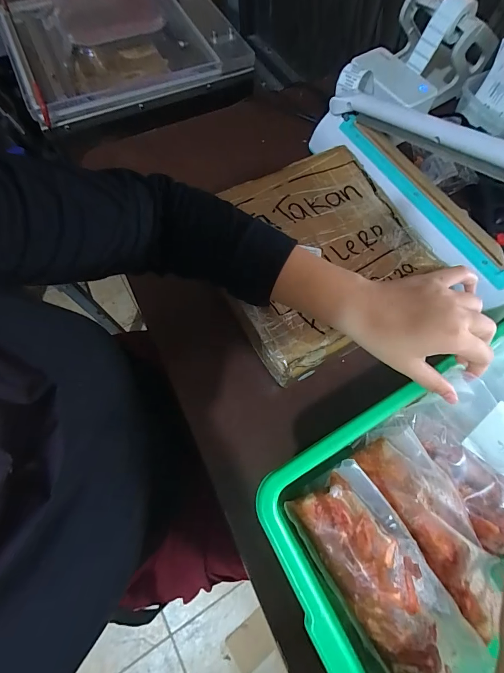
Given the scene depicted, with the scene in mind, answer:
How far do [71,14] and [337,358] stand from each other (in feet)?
2.808

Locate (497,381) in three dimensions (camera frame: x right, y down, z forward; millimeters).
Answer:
(252, 44, 335)

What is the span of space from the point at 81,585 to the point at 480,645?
0.326m

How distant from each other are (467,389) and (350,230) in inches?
9.28

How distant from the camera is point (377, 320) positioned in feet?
0.900

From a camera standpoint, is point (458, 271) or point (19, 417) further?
point (458, 271)

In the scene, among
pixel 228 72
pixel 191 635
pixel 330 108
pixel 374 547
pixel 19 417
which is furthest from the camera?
pixel 191 635

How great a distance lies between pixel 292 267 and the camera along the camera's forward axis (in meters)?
0.286

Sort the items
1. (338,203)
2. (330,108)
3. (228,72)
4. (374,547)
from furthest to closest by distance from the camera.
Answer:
(228,72) > (330,108) > (338,203) > (374,547)

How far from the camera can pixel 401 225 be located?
432mm

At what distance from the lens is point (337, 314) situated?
0.926ft

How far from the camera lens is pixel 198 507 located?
0.445 metres

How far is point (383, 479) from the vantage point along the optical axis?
342 mm

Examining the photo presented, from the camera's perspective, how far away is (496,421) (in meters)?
0.310

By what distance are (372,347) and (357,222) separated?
0.220 m

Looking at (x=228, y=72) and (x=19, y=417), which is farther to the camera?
(x=228, y=72)

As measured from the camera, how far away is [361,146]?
19.16 inches

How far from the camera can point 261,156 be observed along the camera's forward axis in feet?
2.042

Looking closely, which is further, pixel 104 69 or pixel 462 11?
pixel 104 69

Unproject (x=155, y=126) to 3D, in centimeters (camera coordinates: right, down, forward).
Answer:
(-18.4, -40.6, 61.7)

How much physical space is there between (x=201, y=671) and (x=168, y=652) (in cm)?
9.9

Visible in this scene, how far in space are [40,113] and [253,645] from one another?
129.9cm

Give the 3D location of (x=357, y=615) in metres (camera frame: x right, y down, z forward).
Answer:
(0.088, 0.229, 0.289)
